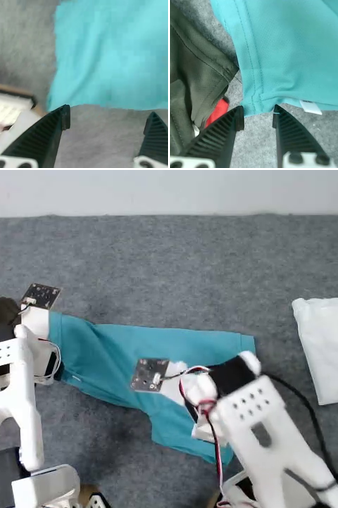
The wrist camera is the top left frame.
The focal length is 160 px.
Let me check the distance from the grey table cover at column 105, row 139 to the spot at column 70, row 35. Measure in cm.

17.2 cm

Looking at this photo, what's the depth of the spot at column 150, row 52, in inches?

7.7 in

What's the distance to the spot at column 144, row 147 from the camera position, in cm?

8.7 cm

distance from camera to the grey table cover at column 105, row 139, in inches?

10.2 in

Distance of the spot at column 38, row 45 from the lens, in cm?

18.5 cm

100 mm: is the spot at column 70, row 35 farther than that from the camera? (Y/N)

Y

